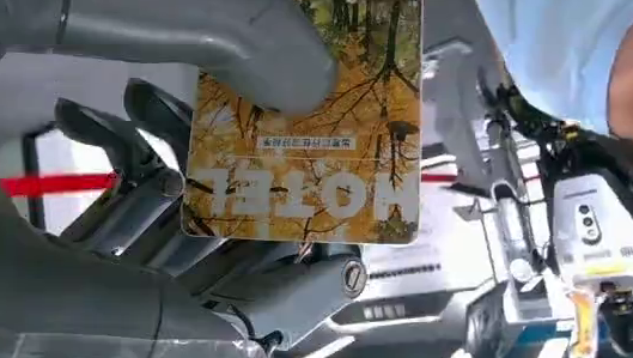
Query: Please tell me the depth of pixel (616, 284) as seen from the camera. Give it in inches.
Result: 65.0 in.
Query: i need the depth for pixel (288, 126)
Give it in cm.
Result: About 12.6 cm.
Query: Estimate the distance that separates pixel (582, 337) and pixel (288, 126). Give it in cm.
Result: approx 185.4 cm
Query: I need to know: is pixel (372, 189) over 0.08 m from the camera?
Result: Yes
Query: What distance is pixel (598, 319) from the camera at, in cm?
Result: It's roughly 167.8 cm from the lens.
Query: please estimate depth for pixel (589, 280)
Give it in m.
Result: Pixel (589, 280) sits about 1.684 m away.
